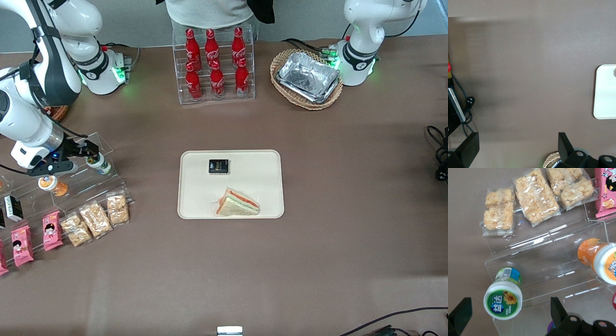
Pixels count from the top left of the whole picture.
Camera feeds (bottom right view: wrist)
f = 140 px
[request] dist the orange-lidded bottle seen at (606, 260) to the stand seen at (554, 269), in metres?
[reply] 0.185 metres
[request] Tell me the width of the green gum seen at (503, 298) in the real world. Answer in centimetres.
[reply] 5.1 centimetres
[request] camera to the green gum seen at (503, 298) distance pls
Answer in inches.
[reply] 7.3 inches
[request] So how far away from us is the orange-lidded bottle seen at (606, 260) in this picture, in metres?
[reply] 0.171 metres
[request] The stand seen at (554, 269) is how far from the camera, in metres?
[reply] 0.350 metres
